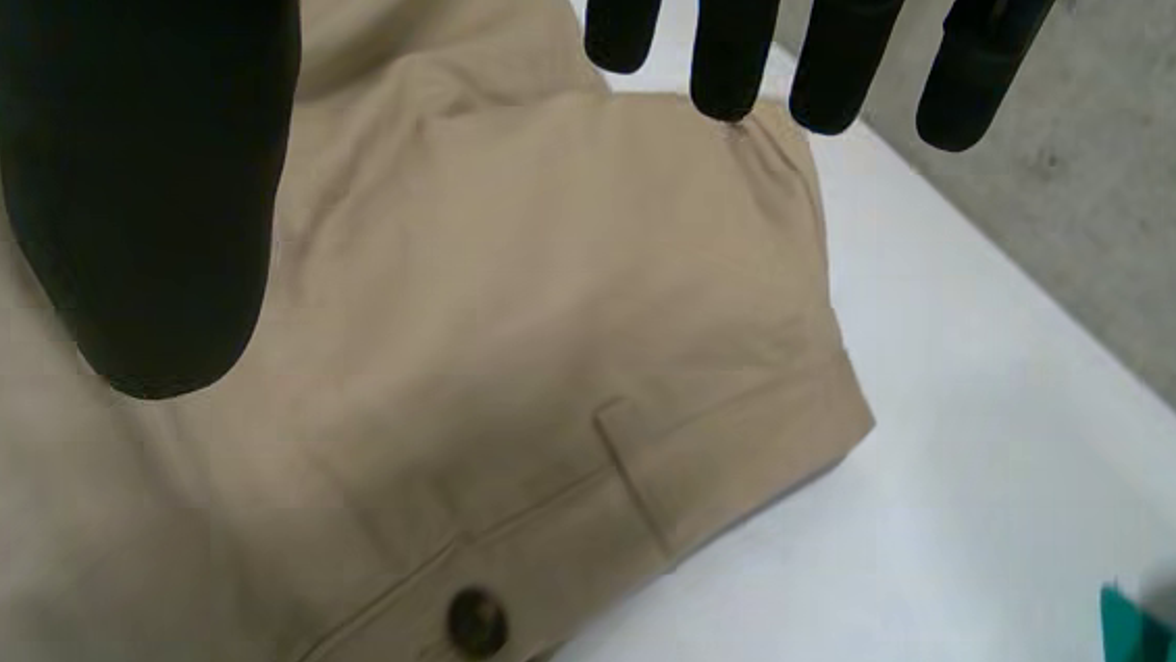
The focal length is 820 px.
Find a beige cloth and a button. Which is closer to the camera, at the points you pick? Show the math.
Beige cloth: pixel (542, 357), depth ≈ 31.9 cm
Button: pixel (477, 623), depth ≈ 24.3 cm
Comparison: 24.3 < 31.9
Closer: button
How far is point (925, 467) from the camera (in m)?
0.41
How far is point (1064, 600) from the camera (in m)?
0.39
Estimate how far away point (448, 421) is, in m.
0.28
